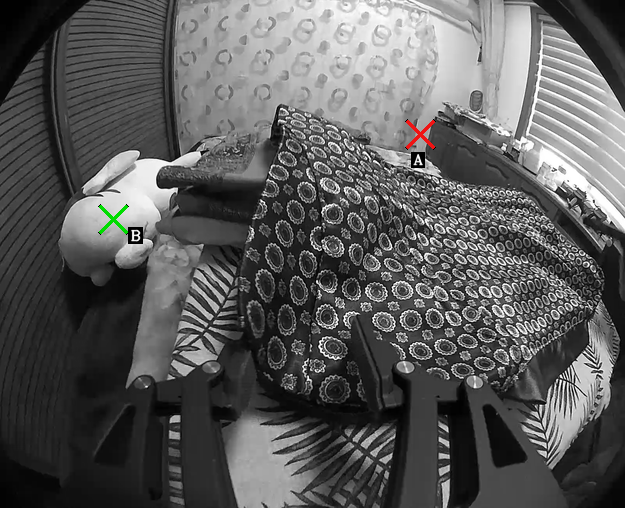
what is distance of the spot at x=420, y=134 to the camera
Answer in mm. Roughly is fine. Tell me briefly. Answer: That's 1891 mm.
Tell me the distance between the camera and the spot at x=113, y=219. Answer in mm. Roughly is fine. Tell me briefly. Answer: Somewhere near 338 mm.
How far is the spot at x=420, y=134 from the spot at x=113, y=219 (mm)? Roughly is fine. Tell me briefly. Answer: Estimated: 2379 mm.
